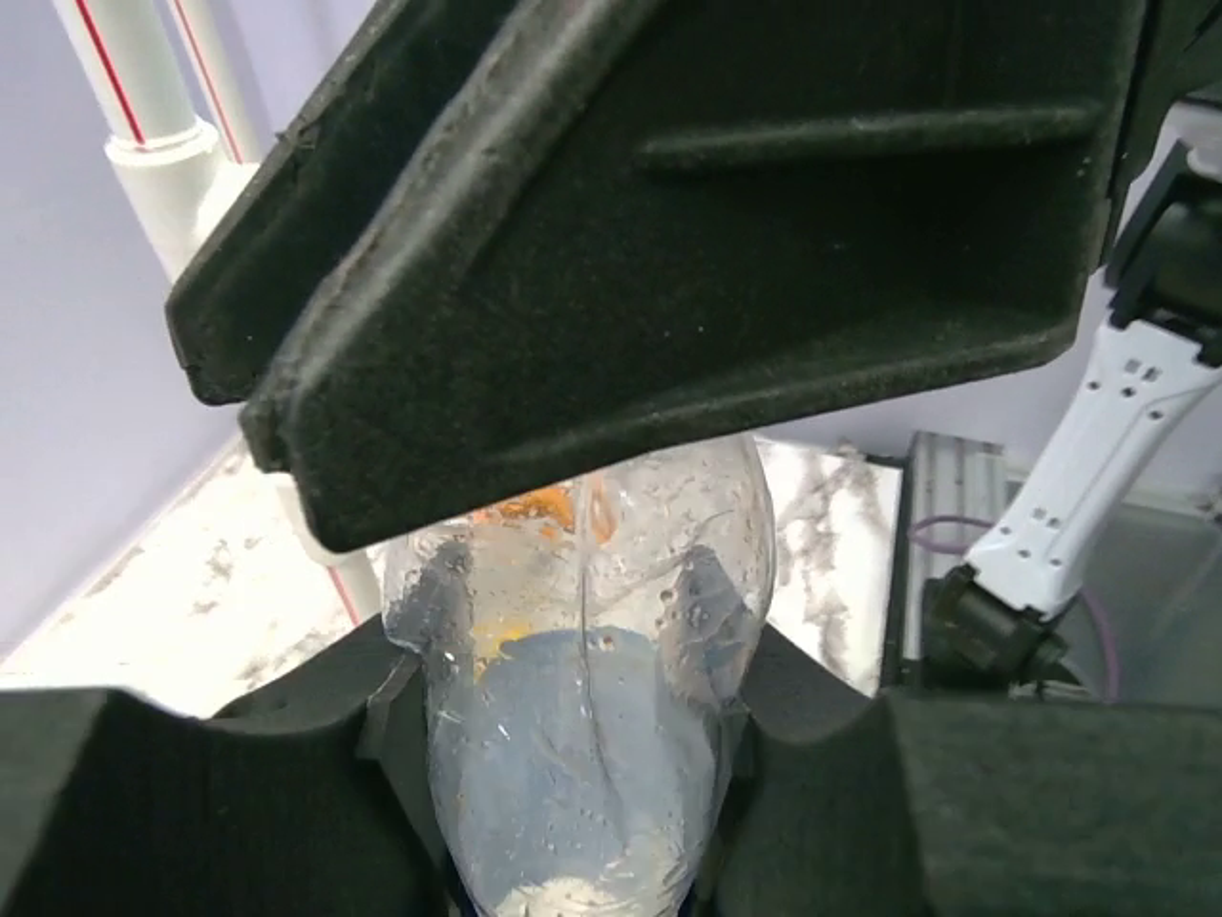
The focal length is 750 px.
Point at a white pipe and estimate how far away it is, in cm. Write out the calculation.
Location: (121, 42)
Edge pixels: (90, 78), (170, 46)
Span in pixels = sqrt((170 - 90)**2 + (78 - 46)**2) = 86 px
Real span ~ 2.4 cm
Depth = focal length * real span / span in pixels = 750 * 2.4 / 86 = 20.9 cm
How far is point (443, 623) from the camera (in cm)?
8.8
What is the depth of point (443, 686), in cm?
8.8
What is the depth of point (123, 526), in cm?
74.4
